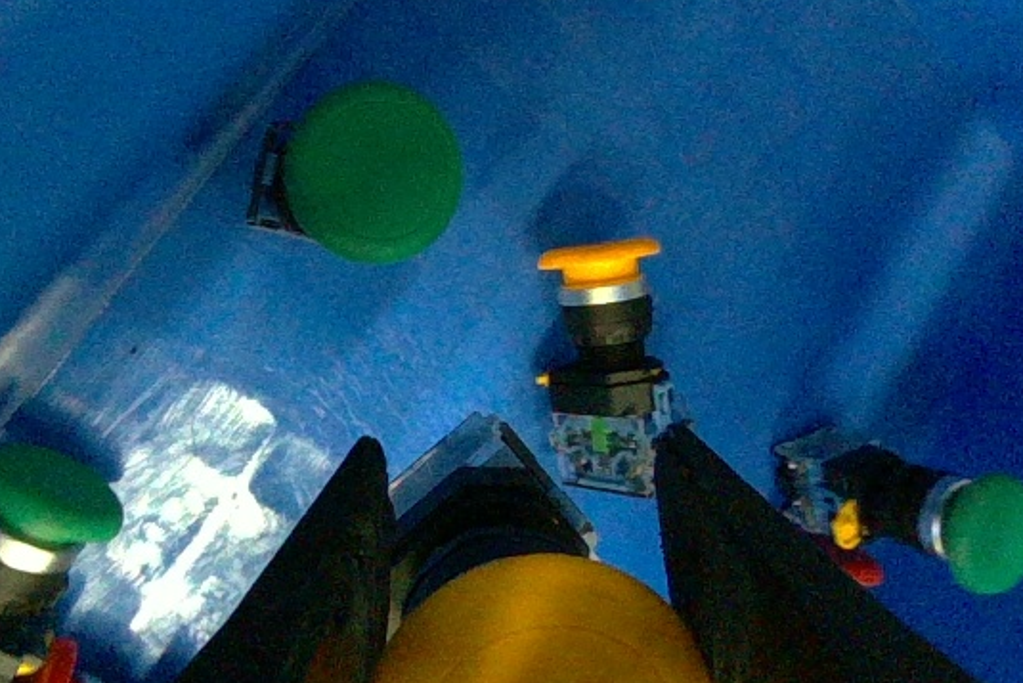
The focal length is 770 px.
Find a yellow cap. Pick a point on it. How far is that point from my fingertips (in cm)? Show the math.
Where the fingertips would meet: at (503, 450), depth ≈ 10.2 cm
Yellow cap: at (549, 645), depth ≈ 7.6 cm
Forward = object depth − fingertip depth = 7.6 − 10.2 = -2.6 cm
Right of the fingertips ≈ 0.3 cm
Down from the fingertips ≈ 1.4 cm
Straight-line distance = √(forward² + right² + down²) = √((-2.6)² + 0.3² + 1.4²) = 3.0 cm
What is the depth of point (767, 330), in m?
0.298
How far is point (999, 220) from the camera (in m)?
0.332
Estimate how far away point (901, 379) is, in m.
0.330
